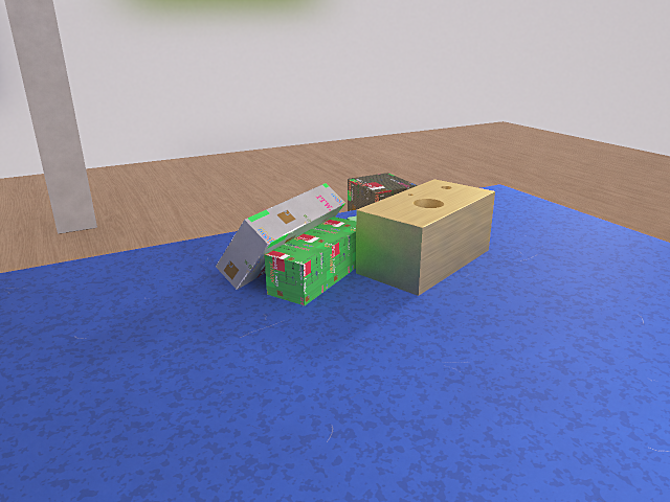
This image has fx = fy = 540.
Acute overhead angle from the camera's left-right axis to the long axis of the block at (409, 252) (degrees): 49°
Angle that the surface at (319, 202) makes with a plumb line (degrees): 53°
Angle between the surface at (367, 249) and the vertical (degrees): 0°
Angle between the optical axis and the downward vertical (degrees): 67°
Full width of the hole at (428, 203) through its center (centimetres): 3.2 centimeters
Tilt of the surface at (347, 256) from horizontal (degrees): 90°
